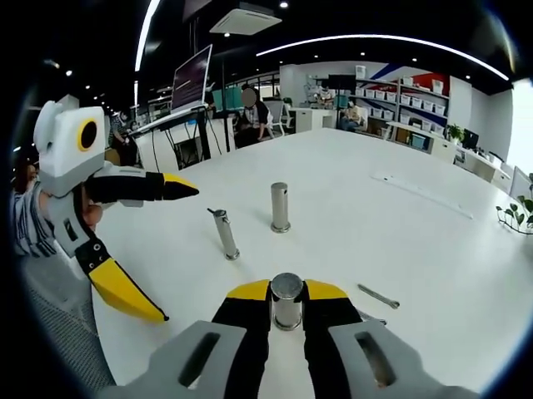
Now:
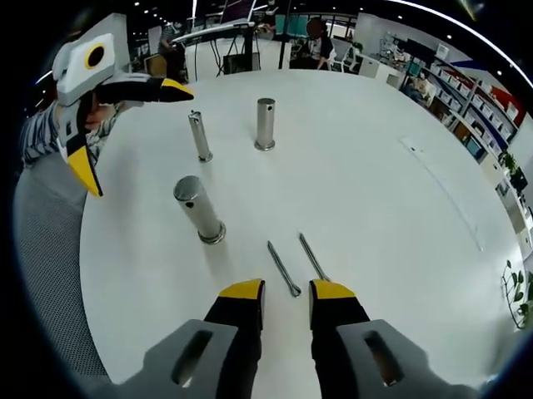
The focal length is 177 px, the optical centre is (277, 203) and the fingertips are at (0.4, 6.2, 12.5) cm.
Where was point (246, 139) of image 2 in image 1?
[261, 225]
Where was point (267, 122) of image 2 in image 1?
[283, 205]
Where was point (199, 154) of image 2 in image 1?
[227, 252]
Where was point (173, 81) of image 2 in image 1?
[174, 176]
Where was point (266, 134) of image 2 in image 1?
[282, 216]
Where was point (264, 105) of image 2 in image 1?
[278, 190]
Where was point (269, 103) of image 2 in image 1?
[283, 187]
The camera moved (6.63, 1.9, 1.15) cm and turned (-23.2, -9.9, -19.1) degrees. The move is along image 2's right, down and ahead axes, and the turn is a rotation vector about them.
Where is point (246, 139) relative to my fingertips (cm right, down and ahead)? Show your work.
In image 1: (261, 225)
Lens distortion: small
Without the rotation = (261, 225) rotated by (23.2, 9.9, 19.1) degrees = (297, 152)
Shift in x = 297 - 246 = 51 px
Pixels from centre = 297 - 277 = 20 px
Depth = (focal length * move right - pixels from centre * move ahead) / shift = (177 * 6.63 - 20 * 1.15) / 51 = (1173.51 - 23) / 51 = 1150.51 / 51 = 22.6 cm
Right of the camera ≈ -4.1 cm
Down from the camera ≈ -8.7 cm
From the fingertips = (right, down, depth) - fingertips = (-4.1, -8.7, 22.6) - (0.4, 6.2, 12.5) = (-4.5, -14.9, 10.1) cm
Between the fingers? no
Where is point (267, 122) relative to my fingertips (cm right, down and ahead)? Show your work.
In image 1: (283, 205)
Lens distortion: small
Without the rotation = (283, 205) rotated by (23.2, 9.9, 19.1) degrees = (327, 138)
Shift in x = 327 - 267 = 60 px
Pixels from centre = 327 - 277 = 50 px
Depth = (focal length * move right - pixels from centre * move ahead) / shift = (177 * 6.63 - 50 * 1.15) / 60 = (1173.51 - 57.5) / 60 = 1116.01 / 60 = 18.6 cm
Right of the camera ≈ -1.1 cm
Down from the camera ≈ -9.2 cm
From the fingertips = (right, down, depth) - fingertips = (-1.1, -9.2, 18.6) - (0.4, 6.2, 12.5) = (-1.5, -15.4, 6.1) cm
Between the fingers? no
